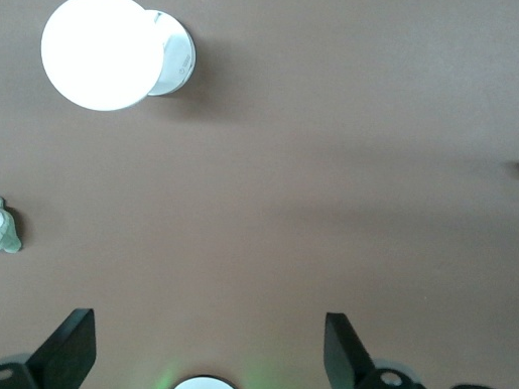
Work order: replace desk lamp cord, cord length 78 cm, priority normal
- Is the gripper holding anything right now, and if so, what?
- No, nothing between its fingers
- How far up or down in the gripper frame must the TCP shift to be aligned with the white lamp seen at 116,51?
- Moving 175mm up aligns it.
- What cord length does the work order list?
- 78 cm
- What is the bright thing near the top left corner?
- A glowing white globe lamp
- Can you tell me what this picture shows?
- A black two-fingered gripper is open over a plain brownish surface, with a lit white globe lamp at the top left, a pale green object at the left edge and a white rounded shape at the bottom.
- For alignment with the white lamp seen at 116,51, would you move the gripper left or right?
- Hmm, left.
